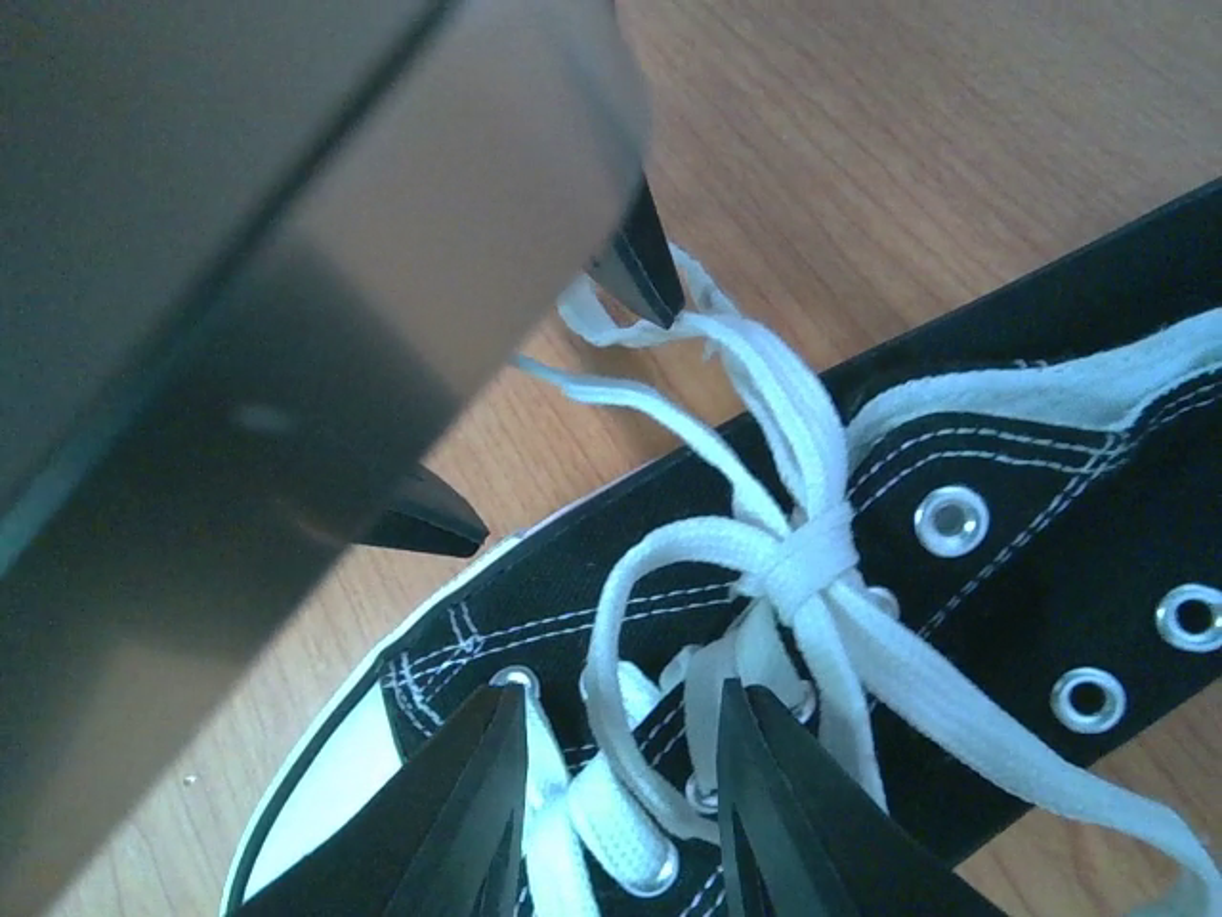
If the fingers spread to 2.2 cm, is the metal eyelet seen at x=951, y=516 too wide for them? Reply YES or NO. NO
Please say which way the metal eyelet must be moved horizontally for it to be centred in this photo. left
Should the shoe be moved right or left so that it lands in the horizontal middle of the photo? left
